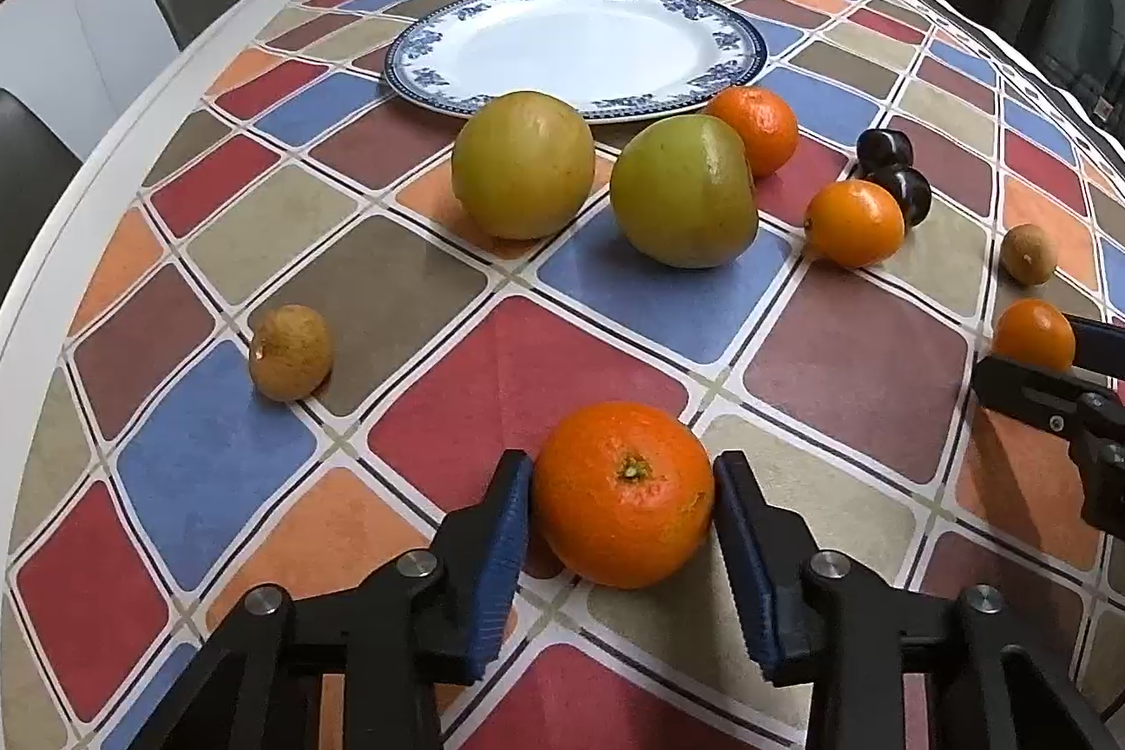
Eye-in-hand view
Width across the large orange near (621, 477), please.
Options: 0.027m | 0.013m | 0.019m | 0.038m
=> 0.038m
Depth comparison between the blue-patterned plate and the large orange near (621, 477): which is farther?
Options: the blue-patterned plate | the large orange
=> the blue-patterned plate
